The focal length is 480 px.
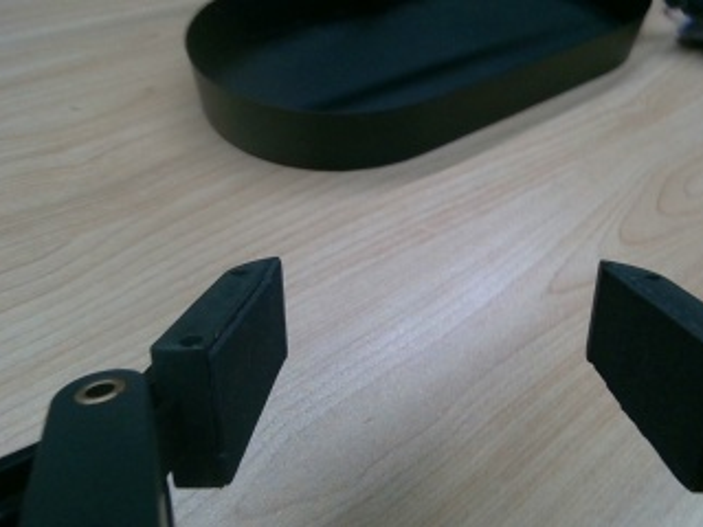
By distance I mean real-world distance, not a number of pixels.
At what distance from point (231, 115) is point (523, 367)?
0.166 metres

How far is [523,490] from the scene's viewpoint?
0.133 metres

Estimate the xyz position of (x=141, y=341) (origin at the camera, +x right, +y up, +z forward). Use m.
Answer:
(-0.071, -0.027, 0.170)

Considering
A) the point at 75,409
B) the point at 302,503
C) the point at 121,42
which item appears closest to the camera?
the point at 75,409

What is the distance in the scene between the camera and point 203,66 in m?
0.250

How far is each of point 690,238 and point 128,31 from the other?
0.342 m

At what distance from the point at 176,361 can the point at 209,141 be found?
19.2cm

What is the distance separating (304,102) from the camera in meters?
0.257

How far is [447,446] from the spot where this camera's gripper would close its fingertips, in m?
0.057

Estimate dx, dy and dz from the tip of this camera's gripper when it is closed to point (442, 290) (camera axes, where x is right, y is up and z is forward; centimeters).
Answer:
(1.5, -0.3, 6.7)

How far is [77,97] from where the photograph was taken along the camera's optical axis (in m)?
0.268

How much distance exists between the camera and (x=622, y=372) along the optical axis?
0.085 metres

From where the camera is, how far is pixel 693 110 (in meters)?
0.252

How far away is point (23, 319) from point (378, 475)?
13.6 cm

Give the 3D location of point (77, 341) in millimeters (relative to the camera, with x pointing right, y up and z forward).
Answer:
(-93, -27, 171)

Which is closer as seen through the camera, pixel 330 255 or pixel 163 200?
pixel 330 255

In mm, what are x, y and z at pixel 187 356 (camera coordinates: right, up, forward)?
(-23, -13, 69)

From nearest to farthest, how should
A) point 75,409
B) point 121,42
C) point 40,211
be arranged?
point 75,409, point 40,211, point 121,42

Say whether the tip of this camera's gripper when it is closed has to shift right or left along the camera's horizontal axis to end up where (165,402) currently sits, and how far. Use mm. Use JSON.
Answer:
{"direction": "left", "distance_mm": 46}

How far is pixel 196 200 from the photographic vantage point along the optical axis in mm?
214

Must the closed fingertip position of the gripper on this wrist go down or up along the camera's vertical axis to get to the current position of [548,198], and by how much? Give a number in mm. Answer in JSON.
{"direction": "up", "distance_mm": 37}

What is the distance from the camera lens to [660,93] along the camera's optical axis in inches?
10.38

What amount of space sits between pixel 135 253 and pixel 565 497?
0.574 feet

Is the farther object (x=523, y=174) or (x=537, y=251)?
(x=523, y=174)

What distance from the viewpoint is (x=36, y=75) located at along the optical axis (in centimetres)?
28.2

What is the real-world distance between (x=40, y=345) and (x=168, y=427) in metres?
0.127

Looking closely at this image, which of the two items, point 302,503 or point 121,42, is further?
point 121,42
